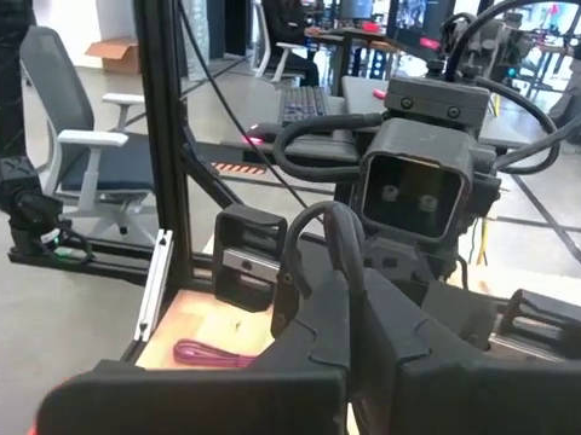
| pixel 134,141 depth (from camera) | 2.1m |
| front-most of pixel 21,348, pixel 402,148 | pixel 402,148 |
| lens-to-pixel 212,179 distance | 0.5m |
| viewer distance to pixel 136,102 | 2.1m |
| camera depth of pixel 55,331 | 1.6m |
